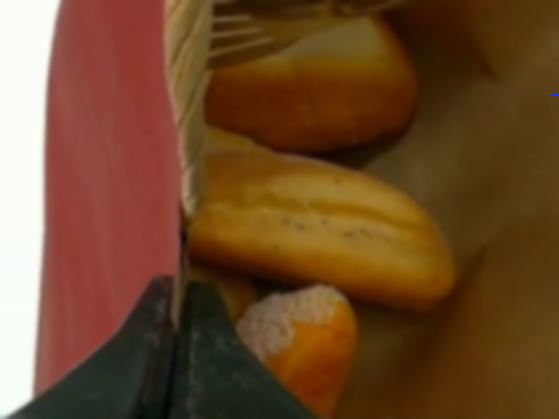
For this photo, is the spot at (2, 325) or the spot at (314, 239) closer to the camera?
spot at (314, 239)
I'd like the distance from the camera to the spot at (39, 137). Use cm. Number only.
48
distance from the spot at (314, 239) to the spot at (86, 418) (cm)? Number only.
23
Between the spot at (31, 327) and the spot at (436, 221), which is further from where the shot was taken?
spot at (31, 327)
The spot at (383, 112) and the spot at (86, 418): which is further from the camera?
spot at (383, 112)
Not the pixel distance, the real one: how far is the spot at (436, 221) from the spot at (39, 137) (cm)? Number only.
28
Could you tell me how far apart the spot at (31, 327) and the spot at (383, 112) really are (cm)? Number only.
26
